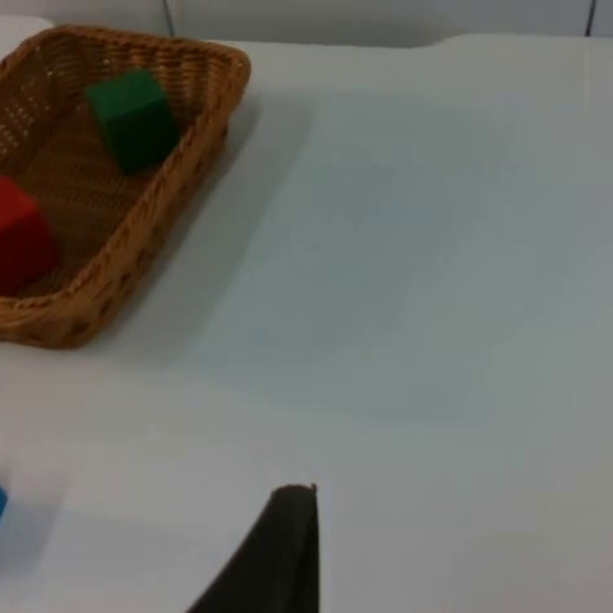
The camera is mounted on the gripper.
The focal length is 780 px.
How wide is the green cube, for grasping purposes?
Around 5.1cm across.
what depth is the basket at
Close to 61.5cm.
